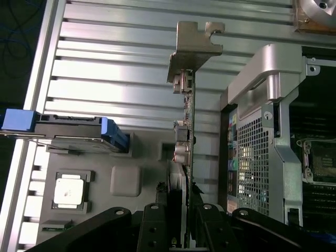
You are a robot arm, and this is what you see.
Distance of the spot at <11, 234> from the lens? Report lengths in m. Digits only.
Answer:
0.319
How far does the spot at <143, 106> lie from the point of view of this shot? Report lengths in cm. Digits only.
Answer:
36.6
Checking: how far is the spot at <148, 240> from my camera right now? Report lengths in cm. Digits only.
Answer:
7.6
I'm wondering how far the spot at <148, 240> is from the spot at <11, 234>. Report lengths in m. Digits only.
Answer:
0.360
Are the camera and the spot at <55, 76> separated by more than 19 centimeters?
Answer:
yes
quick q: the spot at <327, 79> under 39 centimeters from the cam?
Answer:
yes
